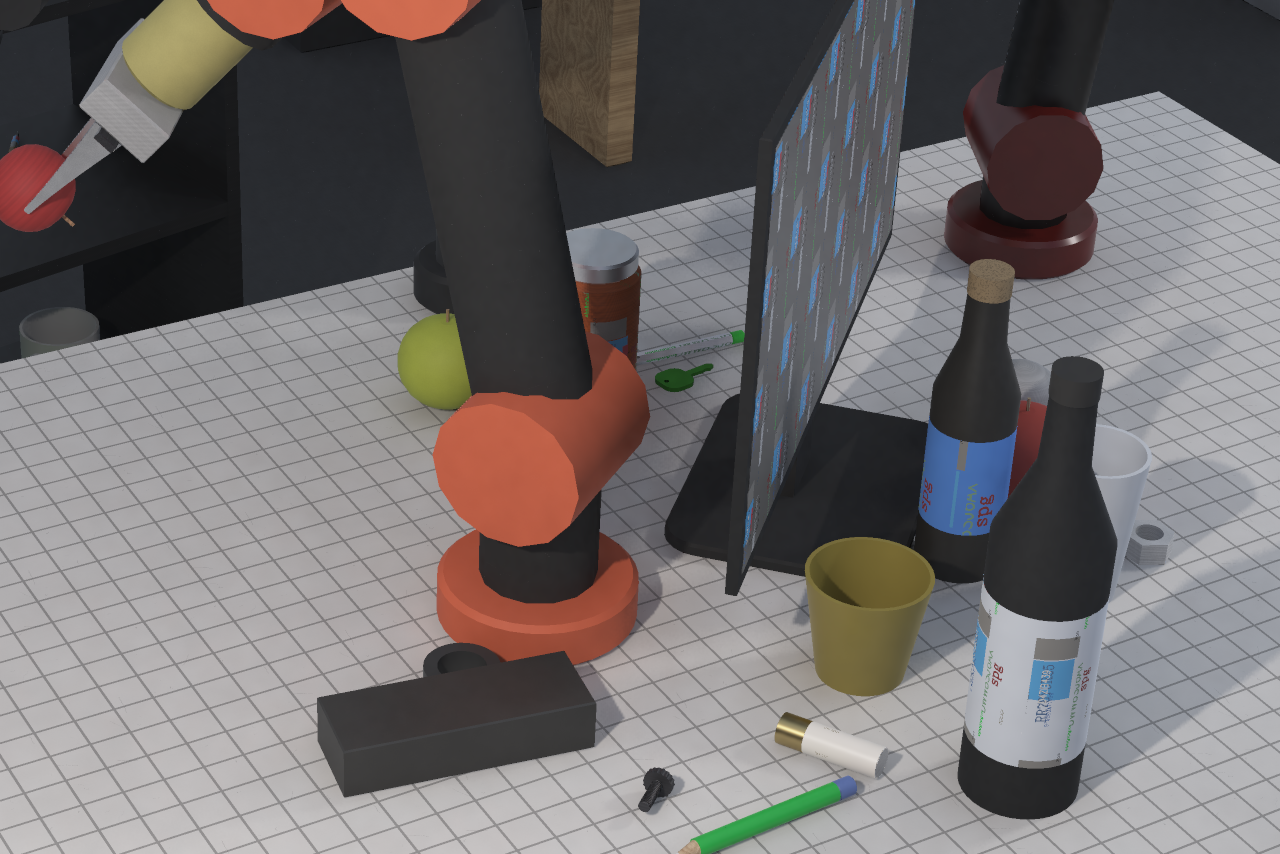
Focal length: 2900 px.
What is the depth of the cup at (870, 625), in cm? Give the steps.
True size ≈ 10.4 cm
Endpoints: (870, 538), (870, 695)
Size in pixels = 695 − 538 = 157 px
Depth = focal length × true size ÷ size in pixels = 2900 × 10.4 ÷ 157 = 192.1 cm
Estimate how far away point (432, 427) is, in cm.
215.3
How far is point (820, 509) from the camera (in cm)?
206.4
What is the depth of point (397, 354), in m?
2.165
